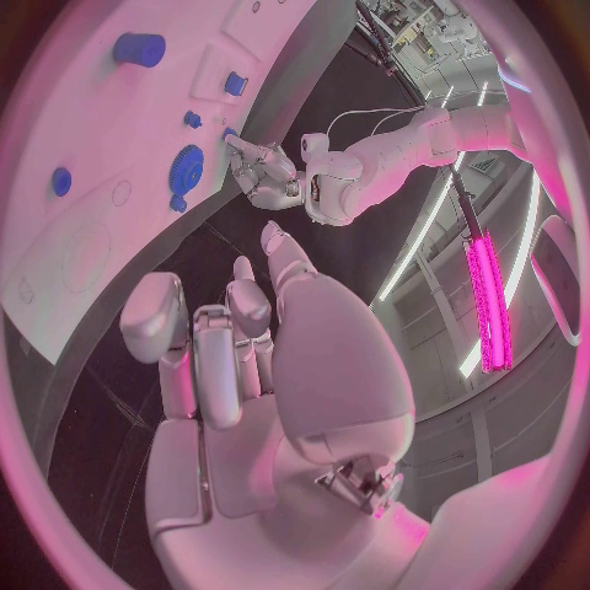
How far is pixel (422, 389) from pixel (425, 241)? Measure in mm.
2041 mm
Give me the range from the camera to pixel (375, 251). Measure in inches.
44.4 in
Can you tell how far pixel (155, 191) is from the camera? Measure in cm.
14.8 cm
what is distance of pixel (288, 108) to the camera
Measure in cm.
38.8 cm
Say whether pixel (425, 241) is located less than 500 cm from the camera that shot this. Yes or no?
Yes
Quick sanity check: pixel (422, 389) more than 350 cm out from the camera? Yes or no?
No
